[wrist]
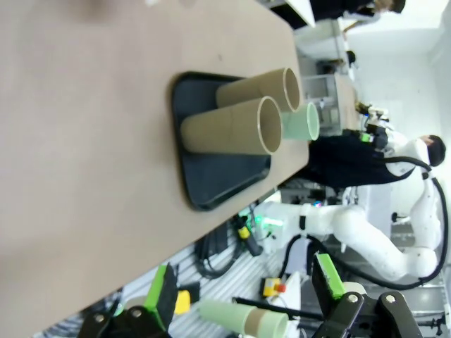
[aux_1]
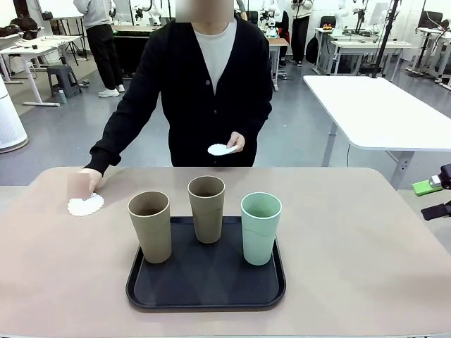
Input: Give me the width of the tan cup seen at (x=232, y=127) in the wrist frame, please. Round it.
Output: 8cm
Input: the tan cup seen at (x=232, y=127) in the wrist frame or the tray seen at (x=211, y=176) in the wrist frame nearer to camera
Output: the tan cup
